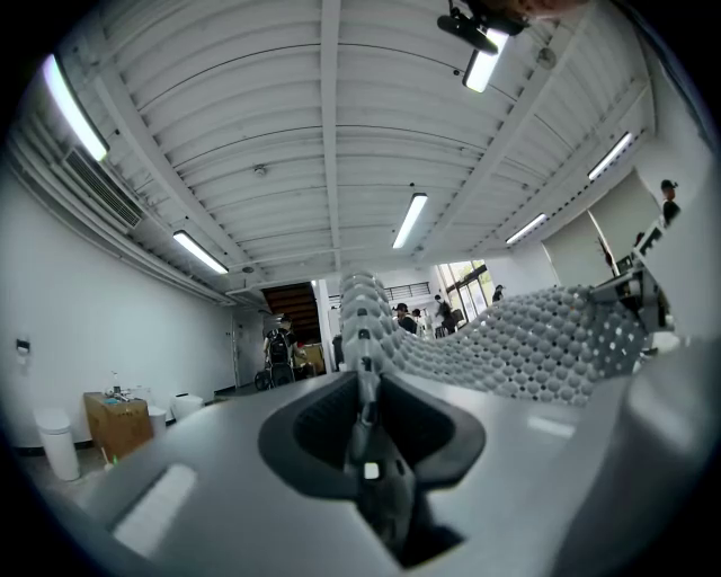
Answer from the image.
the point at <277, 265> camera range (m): 3.19
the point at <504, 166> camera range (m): 1.65
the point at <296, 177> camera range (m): 1.57
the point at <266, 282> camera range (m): 3.26
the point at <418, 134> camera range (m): 1.31
